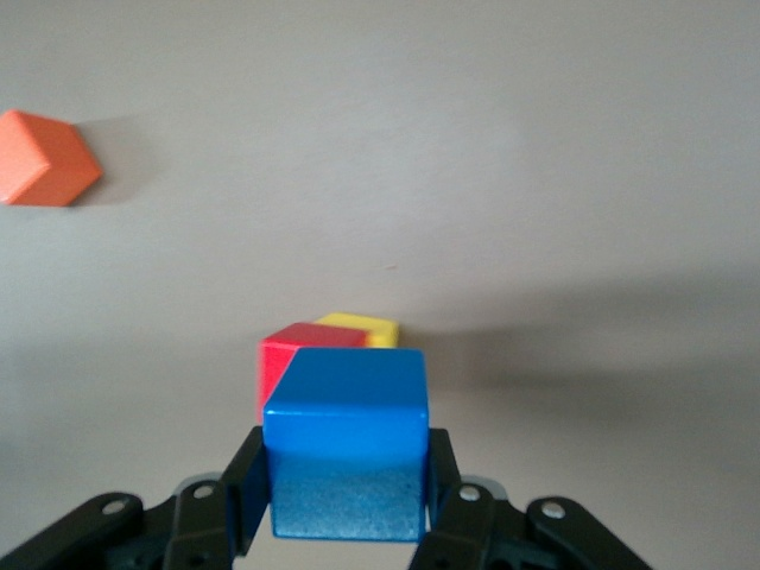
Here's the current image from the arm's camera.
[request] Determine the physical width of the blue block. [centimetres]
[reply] 5.0
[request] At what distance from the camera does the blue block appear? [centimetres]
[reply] 14.0
